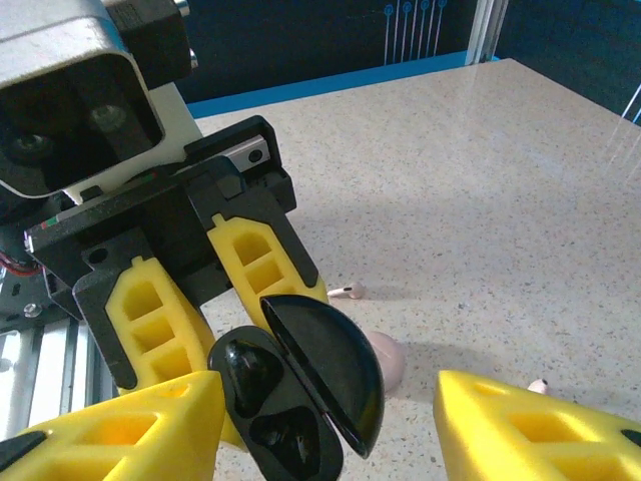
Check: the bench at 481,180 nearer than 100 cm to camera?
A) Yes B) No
A) Yes
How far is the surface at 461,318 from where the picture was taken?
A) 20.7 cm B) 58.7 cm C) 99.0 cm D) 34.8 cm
D) 34.8 cm
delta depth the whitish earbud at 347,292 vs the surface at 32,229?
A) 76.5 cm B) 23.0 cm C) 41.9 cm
B) 23.0 cm
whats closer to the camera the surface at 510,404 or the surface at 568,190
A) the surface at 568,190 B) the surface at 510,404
B) the surface at 510,404
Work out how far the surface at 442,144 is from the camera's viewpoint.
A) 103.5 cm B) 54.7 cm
B) 54.7 cm
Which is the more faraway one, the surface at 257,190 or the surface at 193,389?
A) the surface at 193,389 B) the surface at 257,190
B) the surface at 257,190
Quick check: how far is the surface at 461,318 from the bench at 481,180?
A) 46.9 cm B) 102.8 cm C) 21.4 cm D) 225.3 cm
C) 21.4 cm
